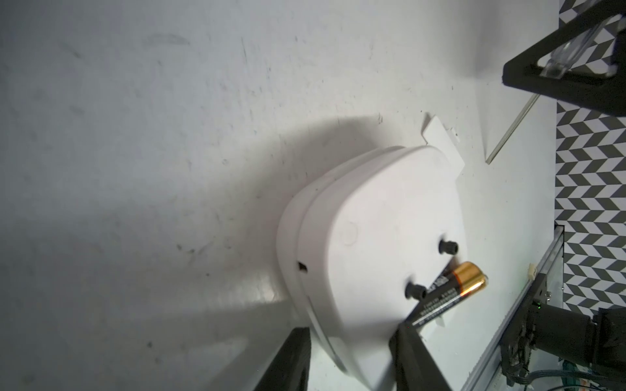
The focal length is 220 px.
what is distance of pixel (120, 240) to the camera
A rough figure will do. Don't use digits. Six centimetres.
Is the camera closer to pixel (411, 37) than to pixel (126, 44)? No.
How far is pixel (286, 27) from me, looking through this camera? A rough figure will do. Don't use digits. Nine centimetres.
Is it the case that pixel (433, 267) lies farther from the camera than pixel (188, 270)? Yes.
